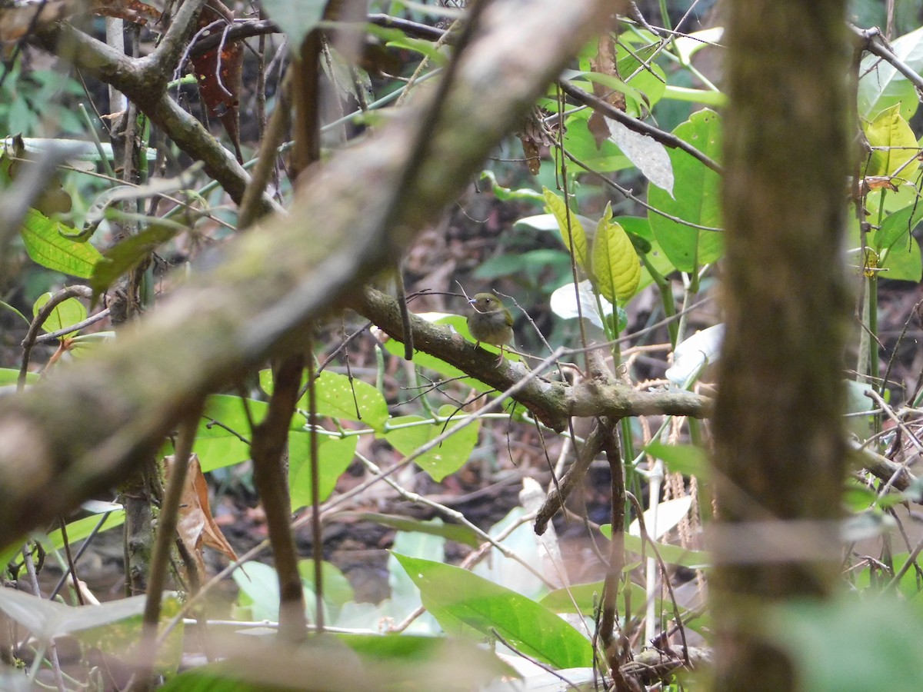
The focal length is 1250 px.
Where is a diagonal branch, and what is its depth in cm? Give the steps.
Position in the image: (637, 124)
Edges: (561, 84), (721, 171)
Span in pixels = sqrt((721 - 561)^2 + (171 - 84)^2) = 182 px
Physical span ≈ 26.4 cm
Depth = focal length * physical span / span in pixels = 1250 * 26.4 / 182 = 181.3 cm
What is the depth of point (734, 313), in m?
1.09
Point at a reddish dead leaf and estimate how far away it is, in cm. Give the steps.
Position in the image: (198, 516)
Edges: (171, 456), (204, 572)
Span in pixels = sqrt((204 - 171)^2 + (572 - 456)^2) = 121 px
Physical span ≈ 18.7 cm
Depth = focal length * physical span / span in pixels = 1250 * 18.7 / 121 = 193.2 cm
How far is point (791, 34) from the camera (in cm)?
108.3
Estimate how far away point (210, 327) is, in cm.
105.0
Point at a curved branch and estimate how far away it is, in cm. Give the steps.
Position in the image: (538, 390)
Edges: (350, 304), (707, 415)
Span in pixels = sqrt((707 - 350)^2 + (415 - 304)^2) = 374 px
Physical span ≈ 57.3 cm
Depth = focal length * physical span / span in pixels = 1250 * 57.3 / 374 = 191.5 cm
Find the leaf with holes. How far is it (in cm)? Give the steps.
Position in the image: (691, 197)
Edges: (682, 269), (701, 111)
Span in pixels = sqrt((701 - 682)^2 + (269 - 111)^2) = 159 px
Physical span ≈ 28.7 cm
Depth = focal length * physical span / span in pixels = 1250 * 28.7 / 159 = 225.6 cm
